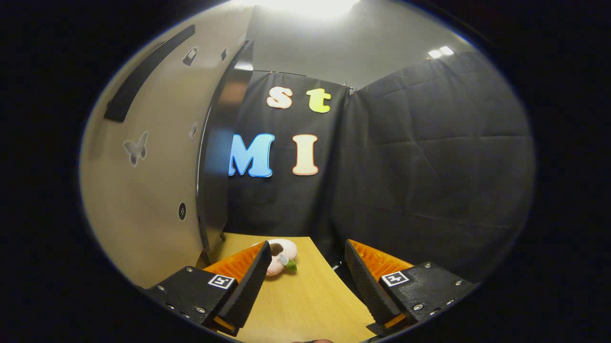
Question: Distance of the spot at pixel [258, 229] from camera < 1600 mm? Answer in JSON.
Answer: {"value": true}

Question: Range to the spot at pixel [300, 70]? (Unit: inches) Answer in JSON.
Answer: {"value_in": 40.3}

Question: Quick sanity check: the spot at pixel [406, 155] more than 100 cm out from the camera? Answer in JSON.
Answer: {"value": false}

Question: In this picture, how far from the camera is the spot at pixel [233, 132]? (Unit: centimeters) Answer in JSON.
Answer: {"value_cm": 57.1}

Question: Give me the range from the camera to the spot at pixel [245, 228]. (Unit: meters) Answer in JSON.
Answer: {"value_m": 0.769}

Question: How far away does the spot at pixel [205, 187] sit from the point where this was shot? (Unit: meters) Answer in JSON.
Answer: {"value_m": 0.319}

